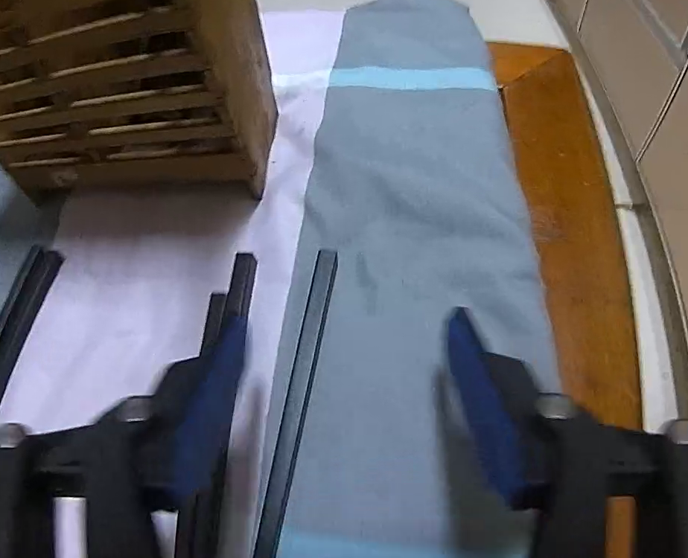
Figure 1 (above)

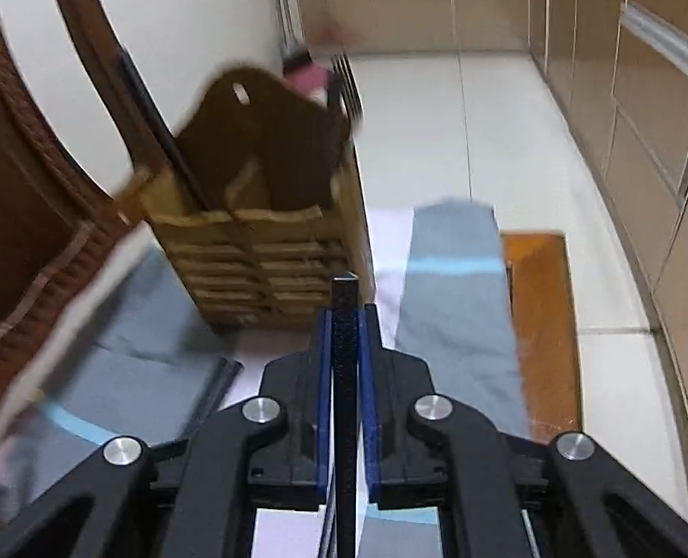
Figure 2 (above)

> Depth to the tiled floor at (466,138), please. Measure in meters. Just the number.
1.391
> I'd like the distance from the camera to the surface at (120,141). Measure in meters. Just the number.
0.936
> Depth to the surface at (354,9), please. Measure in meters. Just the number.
1.910
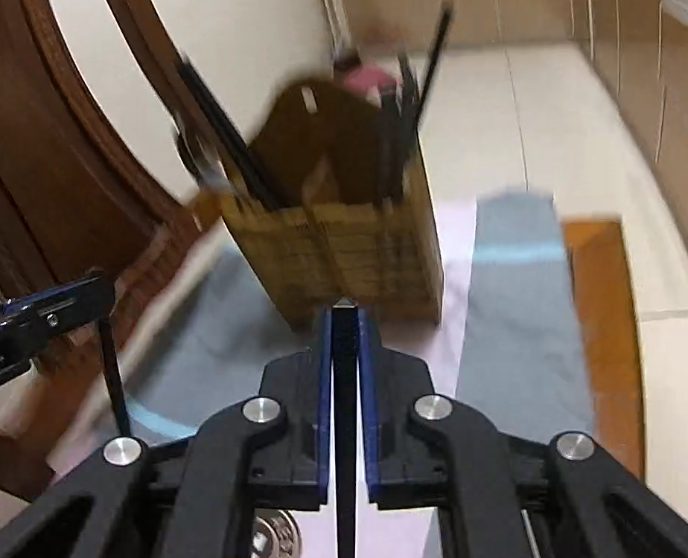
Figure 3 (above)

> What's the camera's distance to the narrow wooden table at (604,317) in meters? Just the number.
0.327
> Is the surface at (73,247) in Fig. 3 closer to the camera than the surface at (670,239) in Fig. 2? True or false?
True
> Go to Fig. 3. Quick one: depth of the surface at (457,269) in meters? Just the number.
0.404
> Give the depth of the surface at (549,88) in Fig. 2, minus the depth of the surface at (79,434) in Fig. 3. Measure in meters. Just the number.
1.243
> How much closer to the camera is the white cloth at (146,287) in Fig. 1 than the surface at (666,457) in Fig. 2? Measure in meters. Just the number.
0.404
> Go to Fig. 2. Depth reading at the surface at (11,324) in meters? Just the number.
0.280
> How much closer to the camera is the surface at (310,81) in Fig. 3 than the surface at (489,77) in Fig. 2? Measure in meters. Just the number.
1.421
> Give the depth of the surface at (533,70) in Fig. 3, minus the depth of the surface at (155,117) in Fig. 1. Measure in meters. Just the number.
1.502
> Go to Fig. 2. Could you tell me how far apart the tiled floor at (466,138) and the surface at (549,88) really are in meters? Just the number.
0.542
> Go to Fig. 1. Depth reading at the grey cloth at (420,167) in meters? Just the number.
0.183
